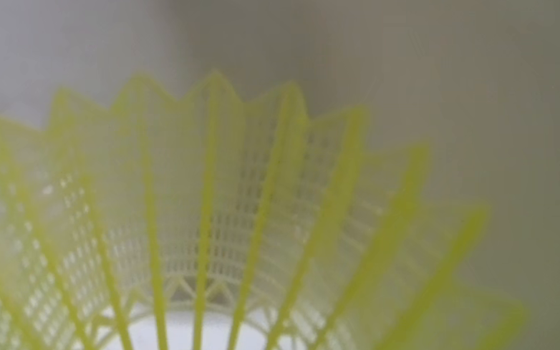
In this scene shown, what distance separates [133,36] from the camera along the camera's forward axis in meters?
0.085

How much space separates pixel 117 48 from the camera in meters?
0.085

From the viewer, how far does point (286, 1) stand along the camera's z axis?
0.291 ft

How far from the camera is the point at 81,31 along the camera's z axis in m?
0.083

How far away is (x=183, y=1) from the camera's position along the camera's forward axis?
0.277 feet

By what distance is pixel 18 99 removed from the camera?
85 millimetres

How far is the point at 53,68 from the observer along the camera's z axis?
0.277 ft
